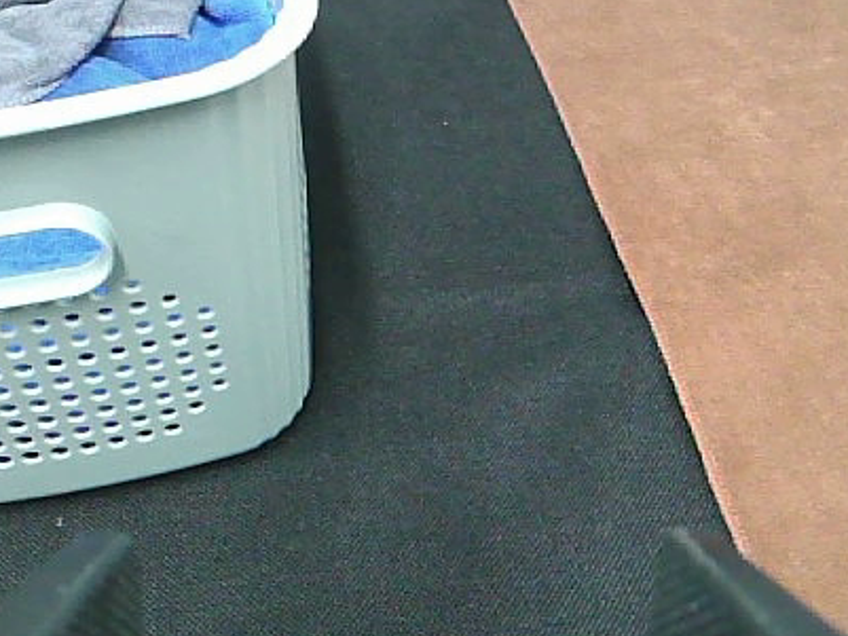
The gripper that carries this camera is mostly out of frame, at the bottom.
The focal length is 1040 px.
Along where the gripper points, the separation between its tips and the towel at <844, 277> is 36.3cm.
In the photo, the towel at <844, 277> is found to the right of the gripper.
